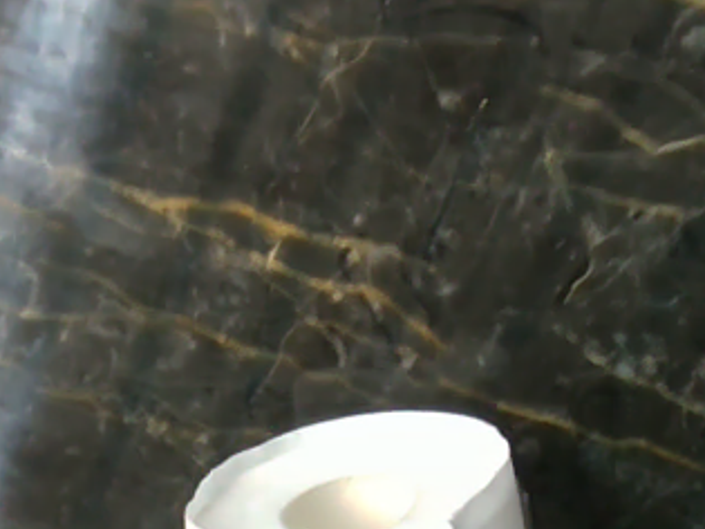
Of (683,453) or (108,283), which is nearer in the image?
(683,453)

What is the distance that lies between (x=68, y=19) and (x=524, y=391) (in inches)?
8.16

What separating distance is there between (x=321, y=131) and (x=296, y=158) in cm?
1.3

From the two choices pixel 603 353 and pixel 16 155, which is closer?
pixel 603 353

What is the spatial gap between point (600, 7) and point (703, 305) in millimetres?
105

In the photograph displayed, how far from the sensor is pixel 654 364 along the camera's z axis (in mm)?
345

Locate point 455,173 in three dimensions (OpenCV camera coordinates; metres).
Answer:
(0.035, -0.031, 0.348)

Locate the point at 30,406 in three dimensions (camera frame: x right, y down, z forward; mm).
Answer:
(-122, 54, 385)

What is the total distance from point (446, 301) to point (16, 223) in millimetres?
160

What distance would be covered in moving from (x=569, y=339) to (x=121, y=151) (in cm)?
17.2

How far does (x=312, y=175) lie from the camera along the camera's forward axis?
0.36 metres

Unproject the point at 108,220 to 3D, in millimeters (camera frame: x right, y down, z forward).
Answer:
(-88, -16, 370)

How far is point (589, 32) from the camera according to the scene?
0.34m

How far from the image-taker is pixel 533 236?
347 millimetres

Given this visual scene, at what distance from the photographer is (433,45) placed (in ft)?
1.13

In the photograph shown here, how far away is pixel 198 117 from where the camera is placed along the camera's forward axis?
36.0 centimetres

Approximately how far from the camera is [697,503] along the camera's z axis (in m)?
0.35

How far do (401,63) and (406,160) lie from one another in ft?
0.11

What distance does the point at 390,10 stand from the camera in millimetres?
344

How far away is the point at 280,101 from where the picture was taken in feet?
1.16

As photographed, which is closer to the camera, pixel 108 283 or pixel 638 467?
pixel 638 467
